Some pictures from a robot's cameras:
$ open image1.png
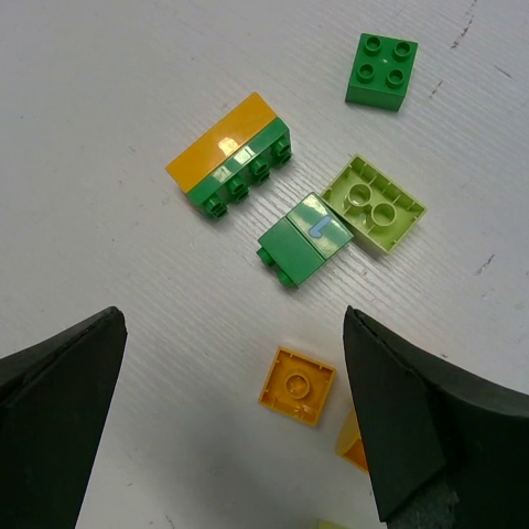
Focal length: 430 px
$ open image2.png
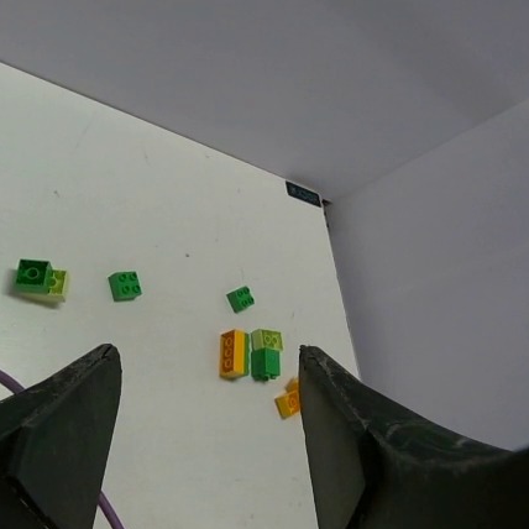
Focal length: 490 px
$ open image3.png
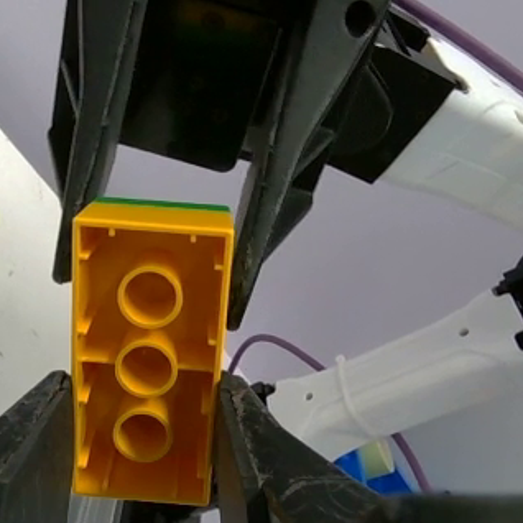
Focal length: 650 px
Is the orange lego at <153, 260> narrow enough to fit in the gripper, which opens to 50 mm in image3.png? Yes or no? yes
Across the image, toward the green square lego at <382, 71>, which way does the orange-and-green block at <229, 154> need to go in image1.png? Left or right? right
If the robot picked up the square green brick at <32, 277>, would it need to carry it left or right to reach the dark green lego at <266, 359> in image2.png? right
